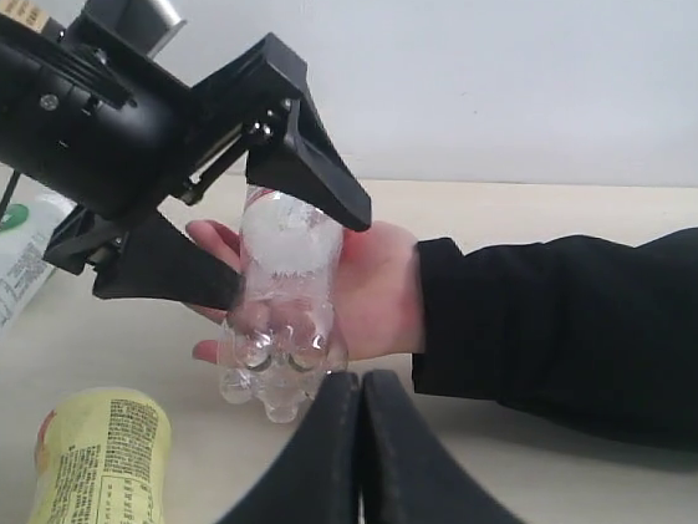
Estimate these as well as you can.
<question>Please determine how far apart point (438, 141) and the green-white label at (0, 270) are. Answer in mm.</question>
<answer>My estimate is 437 mm.</answer>
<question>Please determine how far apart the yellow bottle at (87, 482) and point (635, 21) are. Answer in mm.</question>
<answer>My estimate is 591 mm.</answer>
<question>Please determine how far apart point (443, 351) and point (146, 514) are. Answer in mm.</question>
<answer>My estimate is 156 mm.</answer>
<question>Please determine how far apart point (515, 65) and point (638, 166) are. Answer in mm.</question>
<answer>My estimate is 181 mm.</answer>
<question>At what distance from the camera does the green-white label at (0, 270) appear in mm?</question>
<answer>Looks like 429 mm.</answer>
